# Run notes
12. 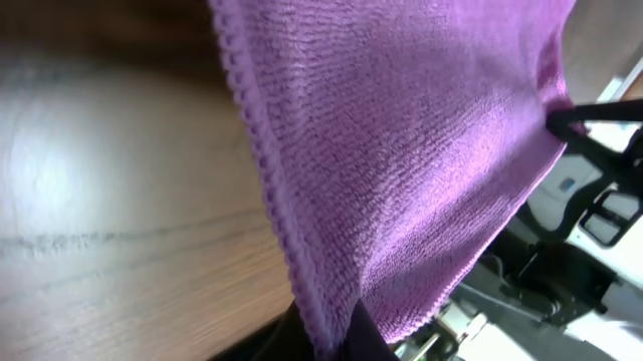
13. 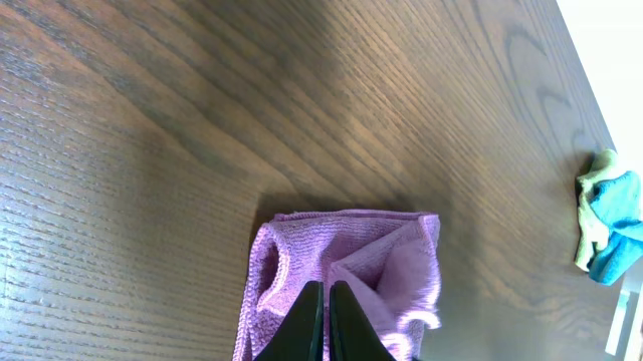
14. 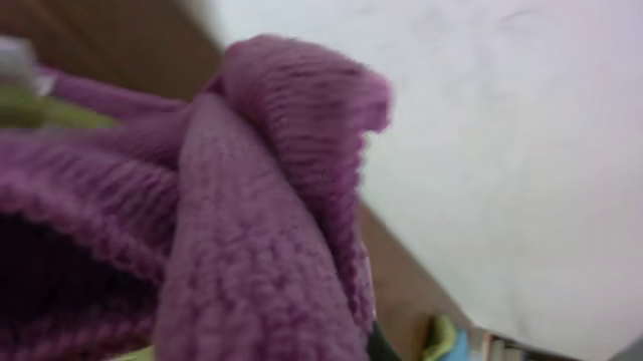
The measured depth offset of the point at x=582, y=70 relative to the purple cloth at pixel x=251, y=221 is 14.2 centimetres.
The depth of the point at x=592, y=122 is 24.4 centimetres.
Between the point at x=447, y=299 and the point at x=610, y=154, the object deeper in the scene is the point at x=447, y=299.
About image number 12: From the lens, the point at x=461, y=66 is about 16.8 centimetres away.
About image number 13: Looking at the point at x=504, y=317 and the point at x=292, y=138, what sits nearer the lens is the point at x=292, y=138.
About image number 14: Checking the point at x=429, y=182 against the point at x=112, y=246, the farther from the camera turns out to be the point at x=429, y=182.
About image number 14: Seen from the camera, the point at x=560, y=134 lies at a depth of 26.1 centimetres.
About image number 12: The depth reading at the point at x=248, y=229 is 16.0 centimetres.
